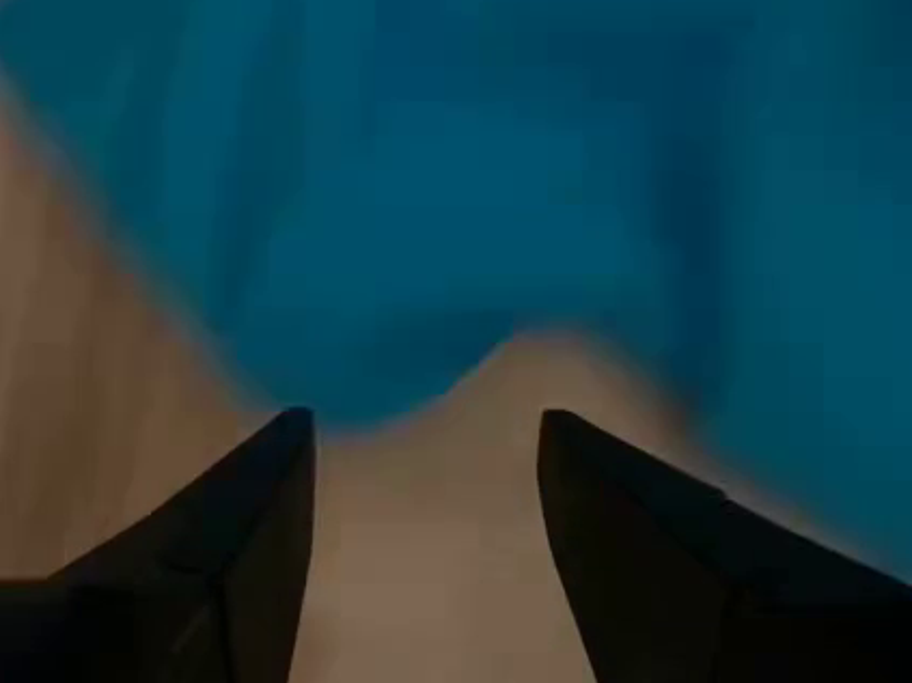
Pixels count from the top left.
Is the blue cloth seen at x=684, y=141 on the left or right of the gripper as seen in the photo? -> right
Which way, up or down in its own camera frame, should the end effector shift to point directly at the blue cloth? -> up
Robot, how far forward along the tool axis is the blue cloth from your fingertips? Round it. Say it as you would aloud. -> six centimetres
